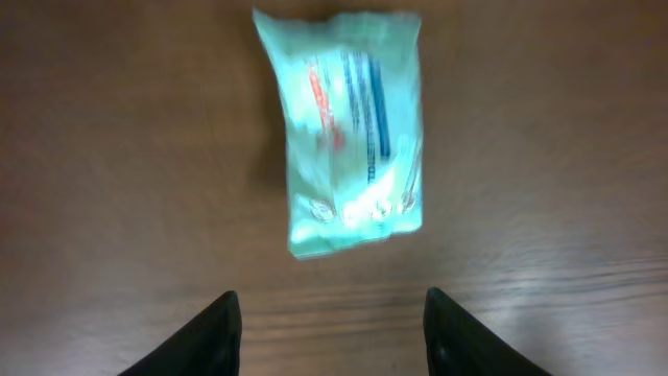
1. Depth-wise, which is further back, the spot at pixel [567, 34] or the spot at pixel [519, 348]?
The spot at pixel [519, 348] is more distant.
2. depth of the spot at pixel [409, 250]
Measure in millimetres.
Looks like 212 mm.
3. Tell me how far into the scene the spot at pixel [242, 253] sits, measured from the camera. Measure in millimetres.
208 mm from the camera.
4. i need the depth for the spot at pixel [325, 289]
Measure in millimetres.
About 215 mm from the camera.
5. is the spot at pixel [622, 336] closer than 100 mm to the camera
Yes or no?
no
